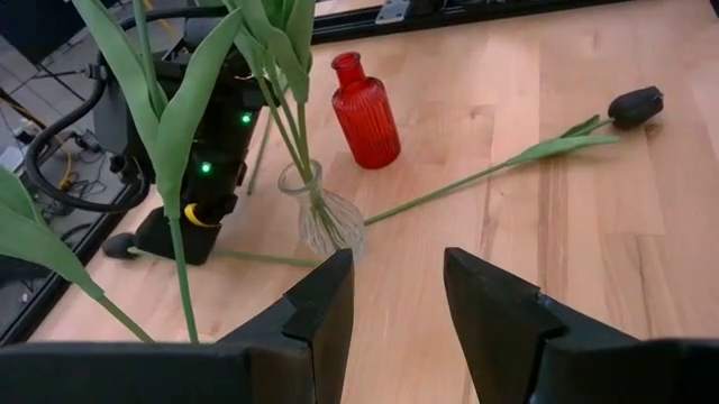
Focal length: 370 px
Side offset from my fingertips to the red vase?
left 12 millimeters

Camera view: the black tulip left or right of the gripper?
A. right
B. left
A

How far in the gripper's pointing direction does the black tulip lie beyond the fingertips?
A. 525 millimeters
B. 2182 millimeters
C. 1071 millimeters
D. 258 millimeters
D

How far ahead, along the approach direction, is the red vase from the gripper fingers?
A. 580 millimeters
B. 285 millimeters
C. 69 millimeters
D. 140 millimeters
B

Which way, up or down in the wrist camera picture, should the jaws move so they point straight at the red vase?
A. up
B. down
A

